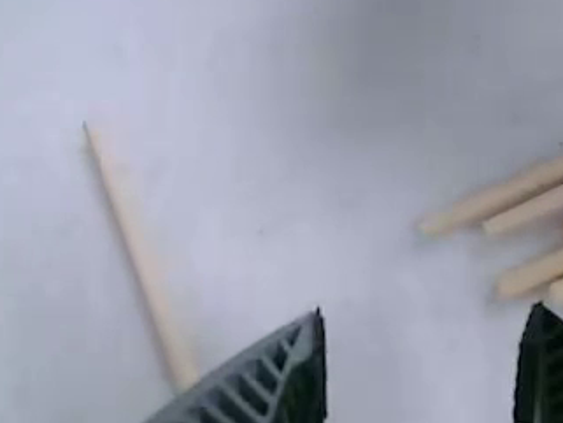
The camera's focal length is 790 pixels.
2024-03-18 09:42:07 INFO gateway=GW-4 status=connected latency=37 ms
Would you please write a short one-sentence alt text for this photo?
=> A robot gripper's dark ribbed fingers above a pale surface, with one light tan stick on the left and several more on the right.
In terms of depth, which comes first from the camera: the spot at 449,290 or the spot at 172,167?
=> the spot at 449,290
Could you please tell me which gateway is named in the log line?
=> The gateway named in the log line is GW-4.
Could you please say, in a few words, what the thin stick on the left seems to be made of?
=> Light-coloured wood, it seems
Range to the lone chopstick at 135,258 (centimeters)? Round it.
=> roughly 22 cm
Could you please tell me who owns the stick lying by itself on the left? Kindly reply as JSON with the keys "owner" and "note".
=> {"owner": null, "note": "The photo does not show who owns the stick, so I can't tell."}
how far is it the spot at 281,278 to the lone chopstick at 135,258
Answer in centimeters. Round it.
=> roughly 4 cm
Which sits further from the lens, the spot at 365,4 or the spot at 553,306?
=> the spot at 365,4
